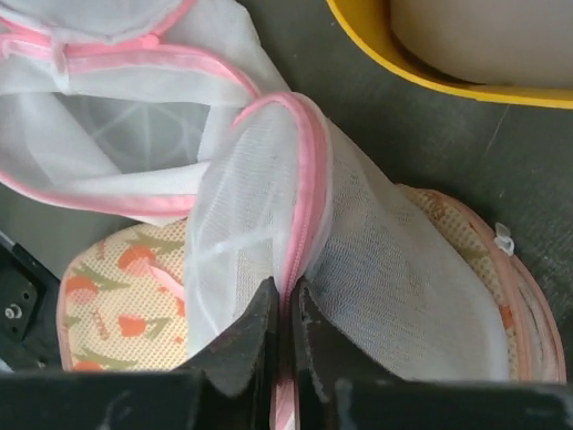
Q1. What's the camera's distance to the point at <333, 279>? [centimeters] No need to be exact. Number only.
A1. 14

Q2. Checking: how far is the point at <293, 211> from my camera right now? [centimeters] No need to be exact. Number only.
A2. 14

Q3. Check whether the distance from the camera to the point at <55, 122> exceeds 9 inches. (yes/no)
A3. yes

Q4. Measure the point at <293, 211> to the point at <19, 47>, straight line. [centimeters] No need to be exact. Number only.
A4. 24

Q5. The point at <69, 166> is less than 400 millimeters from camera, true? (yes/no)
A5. yes

